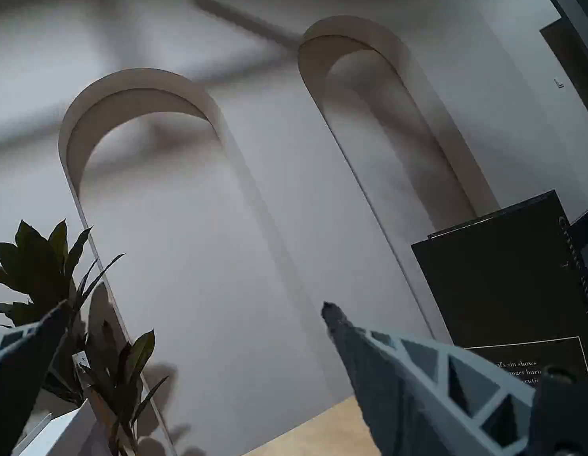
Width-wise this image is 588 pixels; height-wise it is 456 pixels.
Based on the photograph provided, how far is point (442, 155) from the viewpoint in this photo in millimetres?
2484

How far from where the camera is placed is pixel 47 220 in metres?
1.423

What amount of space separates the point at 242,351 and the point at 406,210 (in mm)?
1208

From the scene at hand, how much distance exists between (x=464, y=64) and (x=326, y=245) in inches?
62.04

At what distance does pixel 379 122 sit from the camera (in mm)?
2386

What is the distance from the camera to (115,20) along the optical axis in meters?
1.742

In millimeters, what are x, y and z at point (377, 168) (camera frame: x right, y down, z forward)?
(484, -338, 2300)

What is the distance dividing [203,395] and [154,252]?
27.37 inches

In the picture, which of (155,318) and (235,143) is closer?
(155,318)

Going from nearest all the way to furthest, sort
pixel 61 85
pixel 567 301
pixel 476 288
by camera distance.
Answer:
1. pixel 567 301
2. pixel 476 288
3. pixel 61 85

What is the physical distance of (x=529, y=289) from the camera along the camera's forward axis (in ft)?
1.366

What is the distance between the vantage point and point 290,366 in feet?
6.071

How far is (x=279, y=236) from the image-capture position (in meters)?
1.788

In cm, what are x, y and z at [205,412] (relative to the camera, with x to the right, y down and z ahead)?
(-37.3, 83.5, 167.4)

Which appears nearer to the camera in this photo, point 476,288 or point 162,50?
point 476,288

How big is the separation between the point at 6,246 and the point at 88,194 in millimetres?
681

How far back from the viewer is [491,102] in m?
2.476

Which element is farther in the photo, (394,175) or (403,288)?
(394,175)

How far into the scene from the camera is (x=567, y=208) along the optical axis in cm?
249.5

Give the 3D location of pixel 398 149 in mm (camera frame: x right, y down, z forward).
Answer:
(626, -461, 2386)

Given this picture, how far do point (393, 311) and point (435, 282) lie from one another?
1.457m

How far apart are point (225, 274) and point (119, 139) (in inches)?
34.32

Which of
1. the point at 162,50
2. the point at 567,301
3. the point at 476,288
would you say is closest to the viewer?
the point at 567,301
